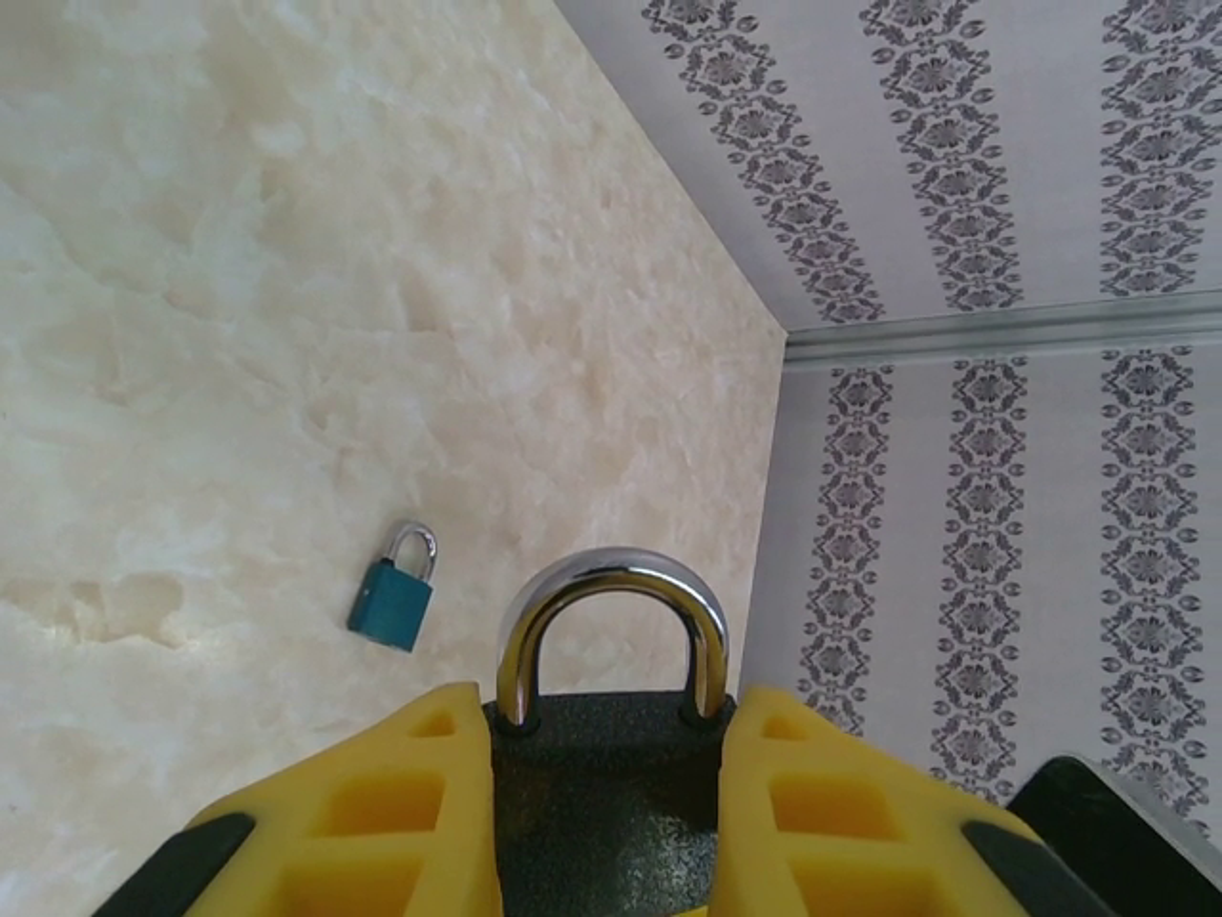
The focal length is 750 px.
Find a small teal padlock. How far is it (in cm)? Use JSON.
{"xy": [392, 600], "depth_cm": 36.4}
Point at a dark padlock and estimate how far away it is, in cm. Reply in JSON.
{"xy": [604, 778], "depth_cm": 7.1}
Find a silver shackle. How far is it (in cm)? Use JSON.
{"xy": [596, 572], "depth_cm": 8.0}
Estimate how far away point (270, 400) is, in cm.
32.3
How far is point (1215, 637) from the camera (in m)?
0.616
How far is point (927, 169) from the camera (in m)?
0.609
